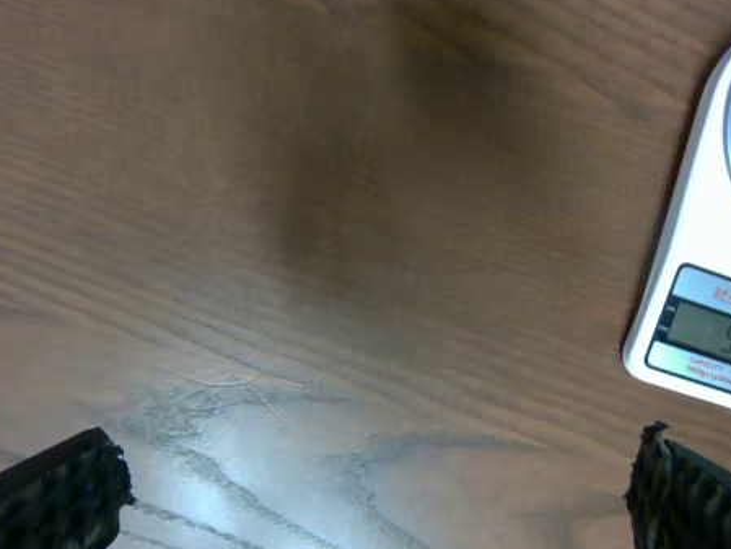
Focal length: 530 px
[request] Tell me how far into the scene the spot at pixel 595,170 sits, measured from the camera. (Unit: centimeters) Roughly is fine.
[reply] Approximately 27 centimeters.
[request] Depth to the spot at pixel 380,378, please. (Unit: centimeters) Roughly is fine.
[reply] About 26 centimeters from the camera.
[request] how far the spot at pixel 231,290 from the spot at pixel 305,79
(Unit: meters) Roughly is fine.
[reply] My estimate is 0.11 meters.
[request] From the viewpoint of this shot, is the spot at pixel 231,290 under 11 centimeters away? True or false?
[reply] false
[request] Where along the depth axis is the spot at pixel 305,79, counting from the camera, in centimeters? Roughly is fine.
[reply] It's roughly 26 centimeters from the lens.
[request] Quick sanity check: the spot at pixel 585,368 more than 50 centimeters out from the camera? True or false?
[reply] false
